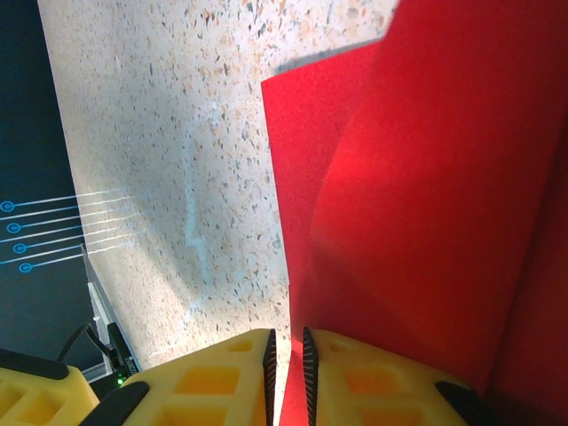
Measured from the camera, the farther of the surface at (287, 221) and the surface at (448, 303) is the surface at (287, 221).
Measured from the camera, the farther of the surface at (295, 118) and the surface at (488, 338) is the surface at (295, 118).
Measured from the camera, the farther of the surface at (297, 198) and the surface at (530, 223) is the surface at (297, 198).
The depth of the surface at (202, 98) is 5.0 inches.
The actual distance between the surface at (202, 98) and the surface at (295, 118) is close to 2.3 inches.
